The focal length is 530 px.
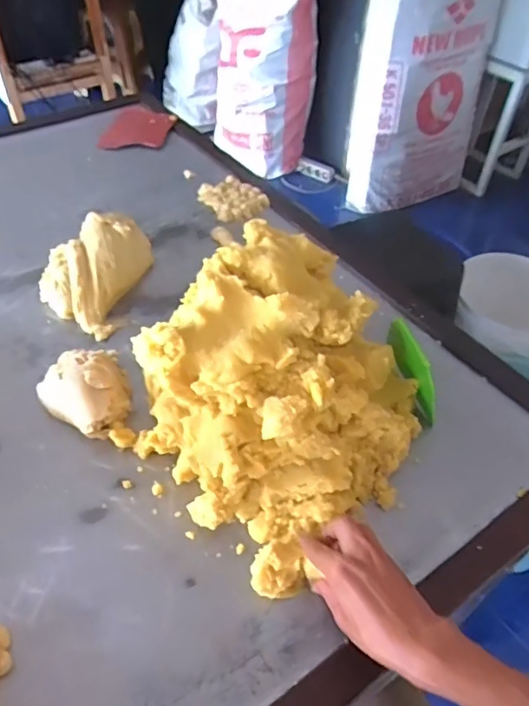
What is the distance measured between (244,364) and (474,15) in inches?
76.73

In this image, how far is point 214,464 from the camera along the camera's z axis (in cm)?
51.2

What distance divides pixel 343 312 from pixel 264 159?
1.88 metres

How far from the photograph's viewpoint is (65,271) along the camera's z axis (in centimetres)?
76.3

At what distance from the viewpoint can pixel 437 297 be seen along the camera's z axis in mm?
1291

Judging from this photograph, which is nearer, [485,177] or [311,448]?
[311,448]

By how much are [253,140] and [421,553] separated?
2.04 metres

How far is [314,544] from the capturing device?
502 millimetres

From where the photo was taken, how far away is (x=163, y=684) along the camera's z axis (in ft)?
1.51

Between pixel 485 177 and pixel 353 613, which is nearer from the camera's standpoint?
pixel 353 613

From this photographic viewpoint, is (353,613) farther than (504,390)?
No

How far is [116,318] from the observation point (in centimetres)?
76.5

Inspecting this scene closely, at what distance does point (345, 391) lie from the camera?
0.55 metres

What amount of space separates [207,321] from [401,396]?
25.0 cm

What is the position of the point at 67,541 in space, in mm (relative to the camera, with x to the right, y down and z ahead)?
(-201, 192, 545)

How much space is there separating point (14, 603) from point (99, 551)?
8.6cm

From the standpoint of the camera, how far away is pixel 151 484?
0.59m

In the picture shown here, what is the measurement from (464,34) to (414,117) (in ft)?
1.16

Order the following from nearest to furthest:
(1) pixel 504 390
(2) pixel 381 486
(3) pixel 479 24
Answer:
(2) pixel 381 486 < (1) pixel 504 390 < (3) pixel 479 24

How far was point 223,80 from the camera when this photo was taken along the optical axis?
2166 millimetres

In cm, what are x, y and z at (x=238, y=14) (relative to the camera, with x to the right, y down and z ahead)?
(-9.4, -120.7, 190.6)

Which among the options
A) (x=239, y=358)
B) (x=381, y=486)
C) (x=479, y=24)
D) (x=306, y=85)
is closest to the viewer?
(x=239, y=358)

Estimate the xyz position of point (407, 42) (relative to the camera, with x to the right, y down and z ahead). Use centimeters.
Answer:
(46.1, -100.2, 172.8)
